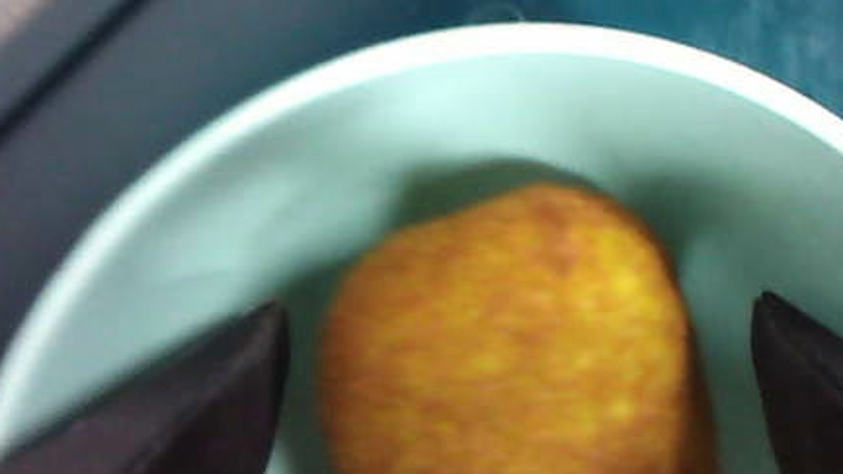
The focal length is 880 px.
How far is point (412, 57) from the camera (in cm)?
10.7
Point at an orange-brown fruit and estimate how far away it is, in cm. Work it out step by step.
Location: (510, 391)
Edges: (319, 379), (701, 379)
Size in the image = 701 - 319 = 382 px
Physical size ≈ 5.0 cm
Depth = focal length * physical size / size in the image = 880 * 5.0 / 382 = 11.5 cm
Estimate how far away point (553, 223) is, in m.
0.117
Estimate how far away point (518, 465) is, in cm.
10.5
